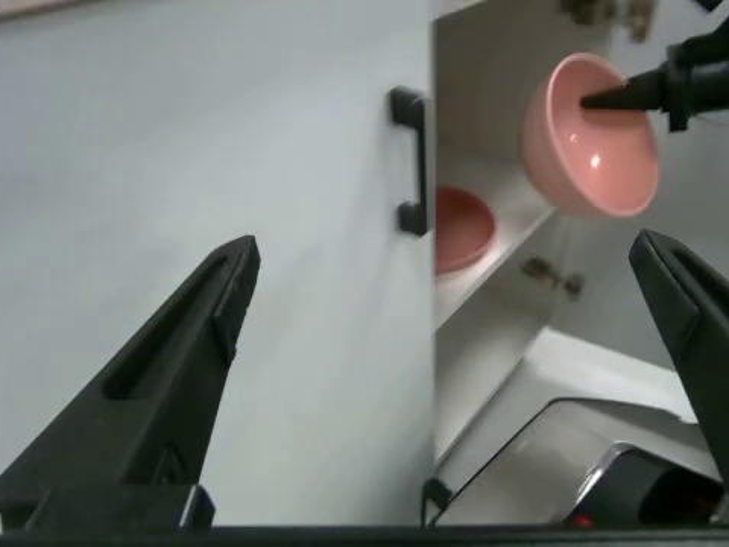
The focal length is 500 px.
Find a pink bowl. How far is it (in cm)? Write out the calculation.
Pixel: (588, 146)
Edge pixels: (590, 55), (590, 215)
Apparent size = 215 - 55 = 160 px
Actual size: about 14.8 cm
Distance = focal length * actual size / apparent size = 500 * 14.8 / 160 = 46.2 cm
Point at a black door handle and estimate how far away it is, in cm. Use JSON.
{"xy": [409, 113], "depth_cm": 28.2}
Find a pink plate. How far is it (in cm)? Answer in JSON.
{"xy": [463, 215], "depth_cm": 60.5}
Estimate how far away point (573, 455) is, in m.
0.626
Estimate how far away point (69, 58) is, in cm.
14.5
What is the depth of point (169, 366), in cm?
8.6
